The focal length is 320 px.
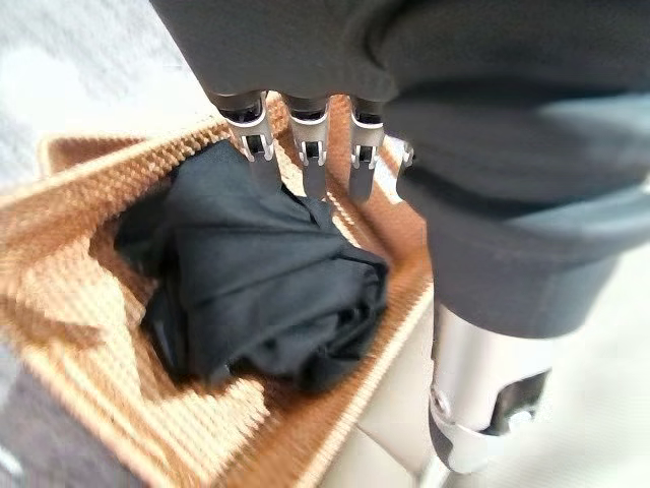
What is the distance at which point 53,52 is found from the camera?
45.6 cm

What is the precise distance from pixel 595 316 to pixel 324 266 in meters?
0.30

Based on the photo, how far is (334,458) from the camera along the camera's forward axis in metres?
0.29

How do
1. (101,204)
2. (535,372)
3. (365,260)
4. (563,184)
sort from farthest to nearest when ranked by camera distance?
(365,260) > (101,204) > (535,372) > (563,184)

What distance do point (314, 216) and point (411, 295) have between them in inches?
6.20

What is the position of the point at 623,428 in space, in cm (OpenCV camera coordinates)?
(23.8, 13.9, 25.6)

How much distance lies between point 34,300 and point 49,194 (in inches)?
3.63

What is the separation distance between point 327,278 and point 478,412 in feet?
0.84

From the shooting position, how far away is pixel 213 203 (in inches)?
11.57

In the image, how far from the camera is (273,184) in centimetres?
16.6

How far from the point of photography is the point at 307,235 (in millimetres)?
330

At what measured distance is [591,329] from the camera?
0.34 metres

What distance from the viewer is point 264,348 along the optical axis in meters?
0.29

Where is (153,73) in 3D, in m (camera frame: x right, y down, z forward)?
(-0.297, -0.307, 0.523)

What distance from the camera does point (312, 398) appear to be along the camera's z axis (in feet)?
1.08

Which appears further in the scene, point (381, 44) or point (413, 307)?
point (413, 307)

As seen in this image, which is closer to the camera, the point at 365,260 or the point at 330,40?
the point at 330,40

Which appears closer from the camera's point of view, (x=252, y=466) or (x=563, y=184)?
(x=563, y=184)

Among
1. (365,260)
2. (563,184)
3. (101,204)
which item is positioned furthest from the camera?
(365,260)

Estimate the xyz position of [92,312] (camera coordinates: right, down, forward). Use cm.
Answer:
(-21.5, 4.7, 28.2)

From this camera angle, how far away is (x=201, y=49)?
0.244ft

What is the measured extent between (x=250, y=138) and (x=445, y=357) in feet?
0.38

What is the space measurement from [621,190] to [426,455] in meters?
0.33
